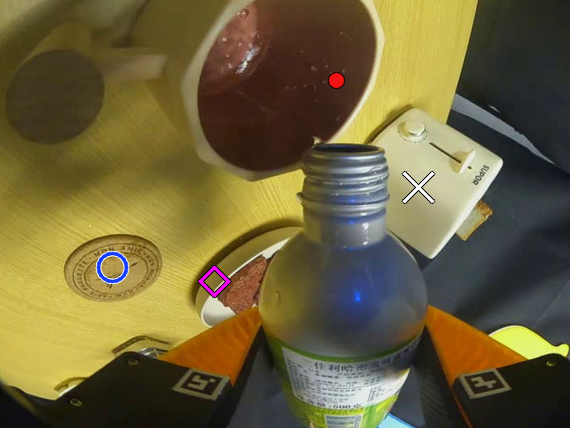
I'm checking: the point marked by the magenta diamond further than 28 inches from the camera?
no
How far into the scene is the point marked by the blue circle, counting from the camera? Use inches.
8.7
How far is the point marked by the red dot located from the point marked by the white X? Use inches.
9.8
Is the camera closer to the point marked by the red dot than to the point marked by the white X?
yes
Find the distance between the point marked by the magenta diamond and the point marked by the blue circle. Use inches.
4.5
